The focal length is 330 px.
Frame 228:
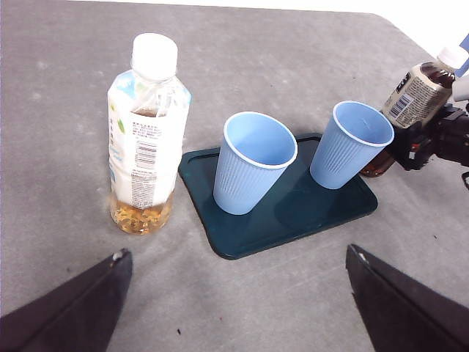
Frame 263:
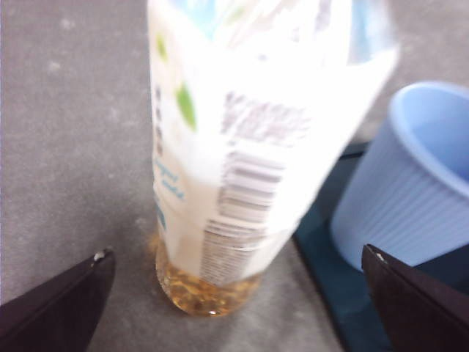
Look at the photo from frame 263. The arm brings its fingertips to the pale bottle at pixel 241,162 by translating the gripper 0.0 inches to the left, 1.8 inches up and 1.0 inches back.
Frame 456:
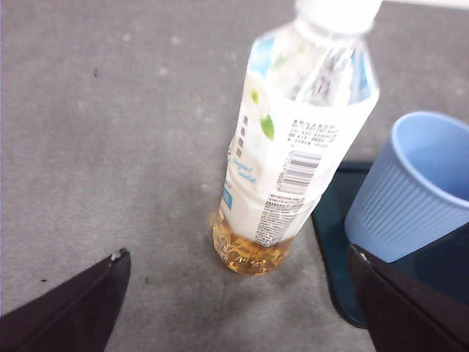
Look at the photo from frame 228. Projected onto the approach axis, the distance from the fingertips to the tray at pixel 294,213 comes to 11.4 inches.
